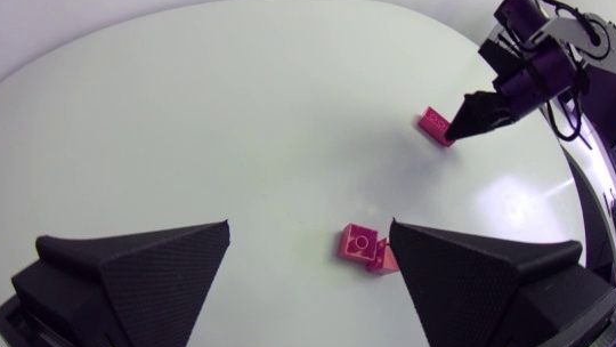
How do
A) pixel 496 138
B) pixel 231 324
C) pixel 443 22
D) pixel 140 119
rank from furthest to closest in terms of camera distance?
pixel 443 22 → pixel 496 138 → pixel 140 119 → pixel 231 324

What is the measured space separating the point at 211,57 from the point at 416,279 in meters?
0.376

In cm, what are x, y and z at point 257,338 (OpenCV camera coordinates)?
(-4.5, 14.9, 19.6)

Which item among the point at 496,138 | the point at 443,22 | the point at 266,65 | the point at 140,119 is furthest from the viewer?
the point at 443,22

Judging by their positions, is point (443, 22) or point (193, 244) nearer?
point (193, 244)

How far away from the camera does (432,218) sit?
0.296m

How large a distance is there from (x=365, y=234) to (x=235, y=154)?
16.1 centimetres

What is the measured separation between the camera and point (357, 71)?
395 millimetres

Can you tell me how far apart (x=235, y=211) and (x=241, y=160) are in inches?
2.30

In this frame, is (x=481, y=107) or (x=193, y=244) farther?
(x=481, y=107)

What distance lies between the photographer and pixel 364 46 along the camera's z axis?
441 millimetres

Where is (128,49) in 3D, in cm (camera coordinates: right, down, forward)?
(-29.4, -19.7, 31.2)

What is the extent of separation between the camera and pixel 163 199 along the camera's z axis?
0.764 ft

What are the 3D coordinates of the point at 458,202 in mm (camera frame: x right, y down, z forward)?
(210, 43, 319)

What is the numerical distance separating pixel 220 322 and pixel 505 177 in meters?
0.492

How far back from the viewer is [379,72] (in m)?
0.408

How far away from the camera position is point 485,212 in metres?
0.323

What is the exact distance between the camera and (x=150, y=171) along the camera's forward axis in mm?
241

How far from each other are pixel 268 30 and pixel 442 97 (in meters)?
0.340

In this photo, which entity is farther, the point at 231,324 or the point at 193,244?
the point at 231,324

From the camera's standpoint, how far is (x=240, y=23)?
15.46 inches

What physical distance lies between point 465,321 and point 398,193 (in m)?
0.256

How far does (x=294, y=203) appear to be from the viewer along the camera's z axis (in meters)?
0.266
